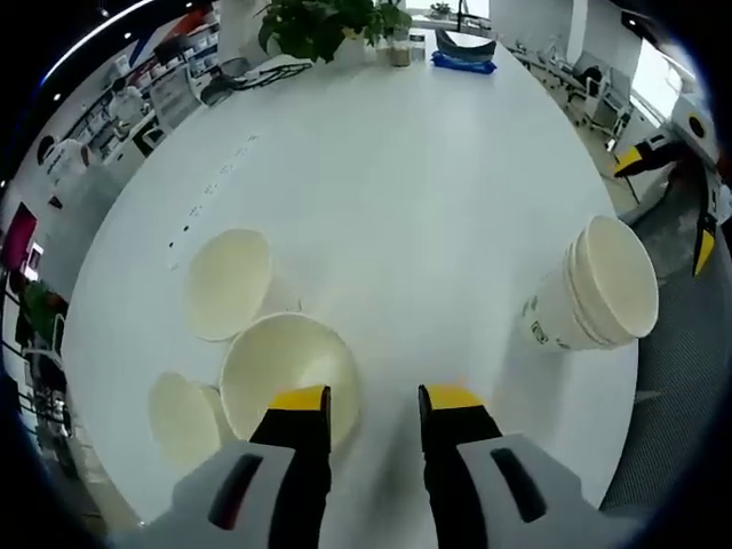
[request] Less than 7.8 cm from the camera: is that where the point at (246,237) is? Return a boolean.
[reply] false
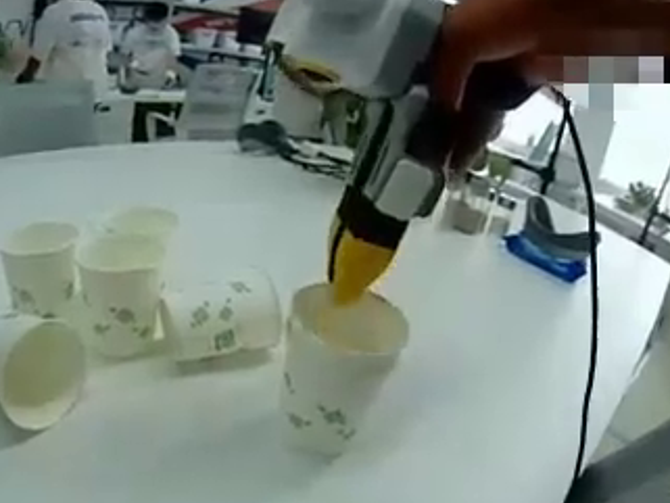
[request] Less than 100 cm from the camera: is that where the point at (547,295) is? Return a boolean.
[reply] true
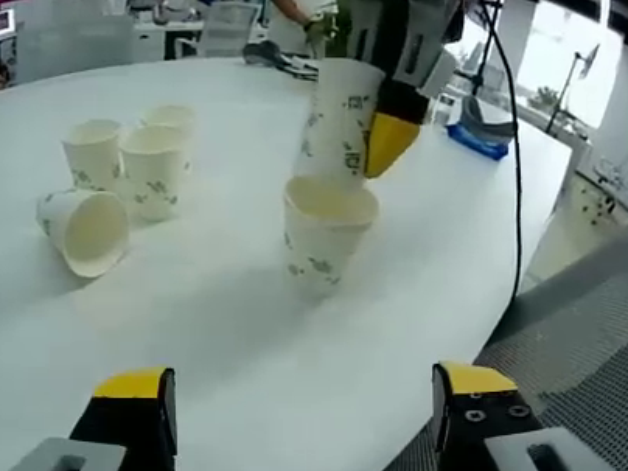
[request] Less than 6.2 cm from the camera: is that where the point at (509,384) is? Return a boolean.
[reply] false
